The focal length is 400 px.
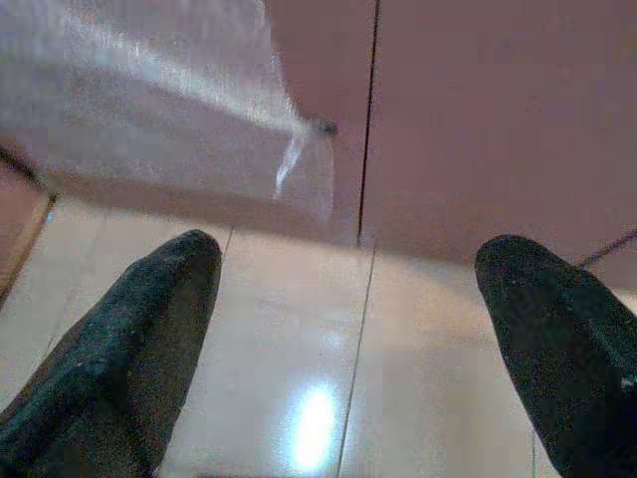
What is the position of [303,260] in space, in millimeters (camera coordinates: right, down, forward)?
(-35, 57, 794)

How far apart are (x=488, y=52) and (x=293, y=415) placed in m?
0.617

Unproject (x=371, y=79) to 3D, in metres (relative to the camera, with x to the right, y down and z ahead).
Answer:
(0.044, -0.133, 0.347)

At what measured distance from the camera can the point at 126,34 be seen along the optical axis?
27.1cm

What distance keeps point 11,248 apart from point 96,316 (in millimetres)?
956

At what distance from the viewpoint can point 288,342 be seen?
0.730 m

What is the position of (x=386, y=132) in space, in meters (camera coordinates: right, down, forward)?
(0.068, -0.102, 0.414)

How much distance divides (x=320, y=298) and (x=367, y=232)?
16.8 cm

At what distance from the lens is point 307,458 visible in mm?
652

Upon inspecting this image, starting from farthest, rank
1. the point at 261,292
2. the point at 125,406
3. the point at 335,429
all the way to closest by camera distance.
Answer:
the point at 261,292, the point at 335,429, the point at 125,406

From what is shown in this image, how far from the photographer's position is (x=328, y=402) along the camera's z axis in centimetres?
68.2

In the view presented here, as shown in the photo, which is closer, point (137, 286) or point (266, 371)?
point (137, 286)

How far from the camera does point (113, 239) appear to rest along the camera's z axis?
85.1 cm

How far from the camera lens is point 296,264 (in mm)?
793

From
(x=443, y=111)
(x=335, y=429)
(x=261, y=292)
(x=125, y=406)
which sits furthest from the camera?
(x=261, y=292)

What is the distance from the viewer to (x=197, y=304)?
0.084m

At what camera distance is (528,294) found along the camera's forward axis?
7.9 centimetres

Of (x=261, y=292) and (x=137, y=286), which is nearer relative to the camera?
(x=137, y=286)

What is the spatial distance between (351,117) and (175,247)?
343 millimetres

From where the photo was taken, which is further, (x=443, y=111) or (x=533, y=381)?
(x=443, y=111)

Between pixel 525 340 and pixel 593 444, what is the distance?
0.022 metres

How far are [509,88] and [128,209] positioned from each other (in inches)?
30.15

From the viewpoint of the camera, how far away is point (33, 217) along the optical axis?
2.773ft
